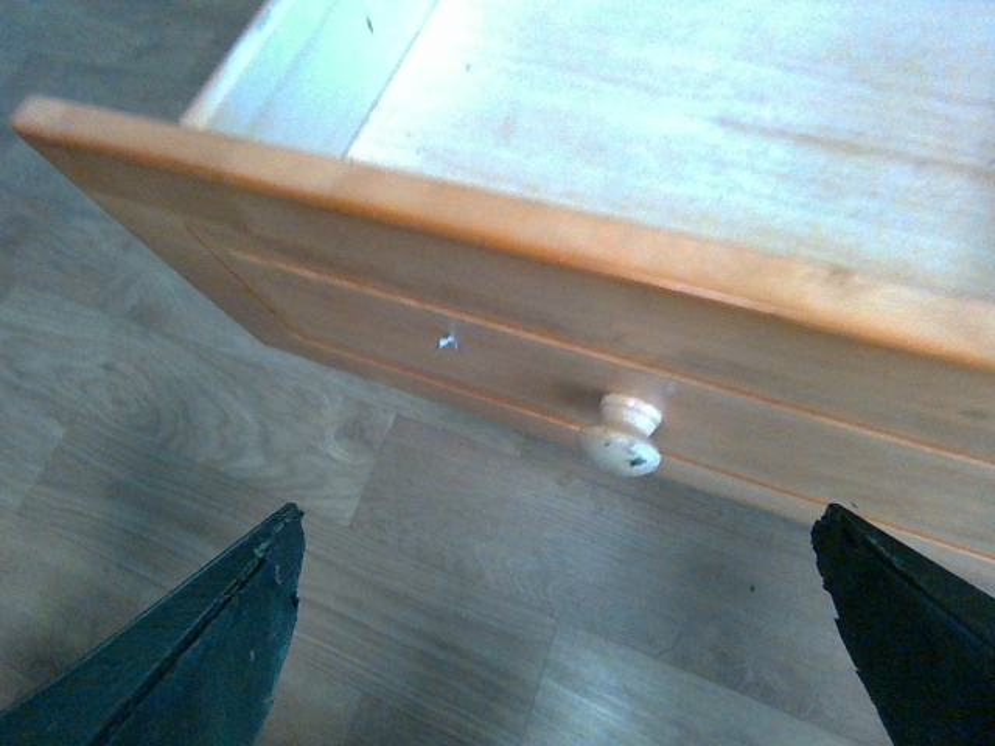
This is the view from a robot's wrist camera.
Q1. How far does the hand need to go straight ahead to be even with the drawer knob? Roughly is fine.
A1. 64 millimetres.

Q2. Left/right offset of the drawer knob with respect to the end effector? Roughly is fine.
A2. 25 millimetres right.

